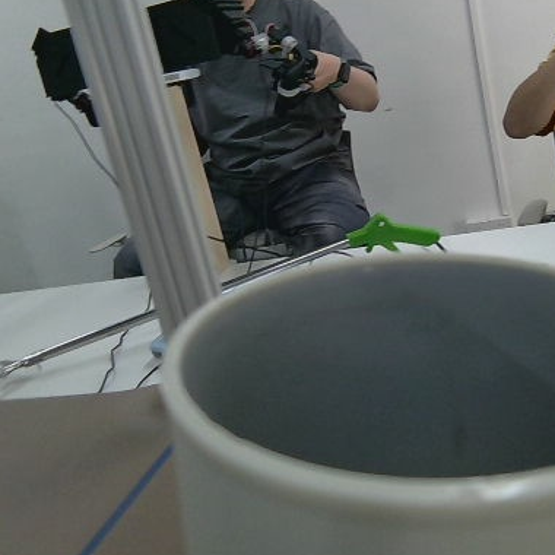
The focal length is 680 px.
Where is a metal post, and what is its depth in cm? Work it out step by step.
Position in the image: (129, 113)
Edges: (94, 100), (163, 80)
Size in pixels = √((163 − 94)² + (100 − 80)²) = 72 px
Real size ≈ 6.6 cm
Distance = focal length × real size ÷ size in pixels = 680 × 6.6 ÷ 72 = 62.3 cm
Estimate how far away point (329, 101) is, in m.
1.714
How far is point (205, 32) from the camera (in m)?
1.218
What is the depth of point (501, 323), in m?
0.137
